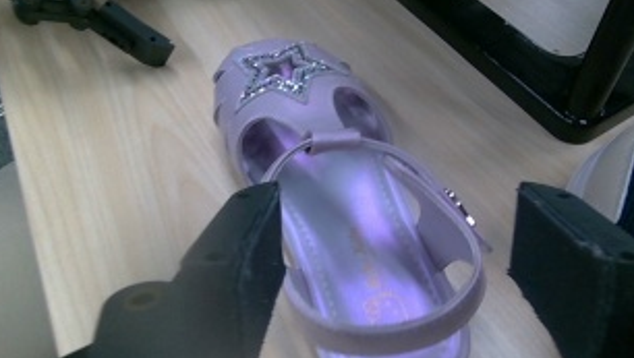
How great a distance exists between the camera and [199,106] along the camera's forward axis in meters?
0.255

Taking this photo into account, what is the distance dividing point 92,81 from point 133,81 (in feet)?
0.086

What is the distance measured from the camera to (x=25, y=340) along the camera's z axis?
1.082 feet

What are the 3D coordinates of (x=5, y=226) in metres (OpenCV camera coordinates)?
(-0.226, 0.035, 0.347)

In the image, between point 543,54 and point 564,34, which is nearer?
point 543,54

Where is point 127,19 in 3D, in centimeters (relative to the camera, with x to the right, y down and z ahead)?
(-10.1, -8.6, 25.4)

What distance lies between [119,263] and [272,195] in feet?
0.453

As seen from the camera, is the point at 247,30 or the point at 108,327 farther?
the point at 247,30

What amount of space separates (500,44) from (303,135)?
133 mm

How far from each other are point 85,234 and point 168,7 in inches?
6.81

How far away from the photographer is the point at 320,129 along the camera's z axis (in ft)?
0.543

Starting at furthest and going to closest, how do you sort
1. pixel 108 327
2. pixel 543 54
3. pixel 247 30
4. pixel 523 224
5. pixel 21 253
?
pixel 21 253
pixel 247 30
pixel 543 54
pixel 523 224
pixel 108 327

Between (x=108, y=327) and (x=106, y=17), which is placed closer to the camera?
(x=108, y=327)

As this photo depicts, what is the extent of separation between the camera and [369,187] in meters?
0.159

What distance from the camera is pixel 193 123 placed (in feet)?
0.815

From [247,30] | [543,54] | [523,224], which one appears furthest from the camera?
[247,30]

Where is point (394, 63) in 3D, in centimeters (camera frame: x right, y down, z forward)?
(4.4, -6.6, 25.3)

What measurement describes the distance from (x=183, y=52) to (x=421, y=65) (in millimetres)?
145

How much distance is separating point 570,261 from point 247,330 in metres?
0.057

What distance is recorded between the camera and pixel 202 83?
0.265m

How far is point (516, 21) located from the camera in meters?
0.258

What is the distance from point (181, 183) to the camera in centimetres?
22.5

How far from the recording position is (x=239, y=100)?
0.191 metres
